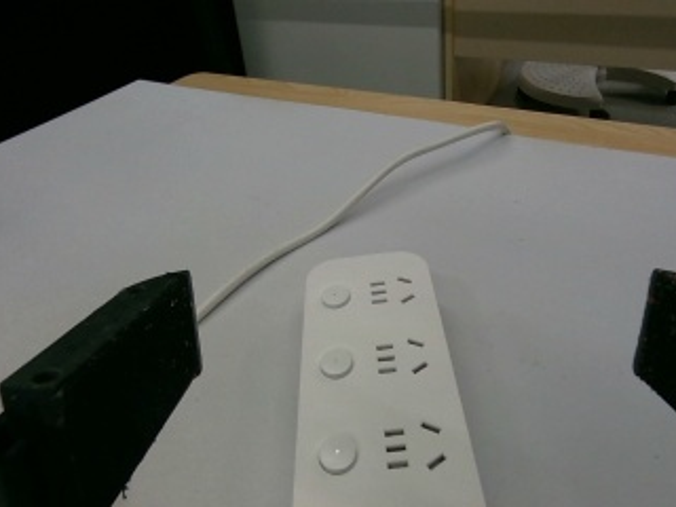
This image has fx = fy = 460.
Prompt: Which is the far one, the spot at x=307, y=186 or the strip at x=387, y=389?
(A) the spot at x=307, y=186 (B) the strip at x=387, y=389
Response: A

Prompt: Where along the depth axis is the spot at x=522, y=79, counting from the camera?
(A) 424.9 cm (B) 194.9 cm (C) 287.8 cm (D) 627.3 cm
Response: B

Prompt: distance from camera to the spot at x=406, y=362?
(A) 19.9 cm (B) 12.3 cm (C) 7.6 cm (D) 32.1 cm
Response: A

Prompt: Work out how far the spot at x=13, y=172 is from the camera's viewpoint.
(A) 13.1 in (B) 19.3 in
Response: B

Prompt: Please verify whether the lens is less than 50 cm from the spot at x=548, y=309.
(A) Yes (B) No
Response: A

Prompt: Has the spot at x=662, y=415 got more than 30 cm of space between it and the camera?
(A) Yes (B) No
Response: B

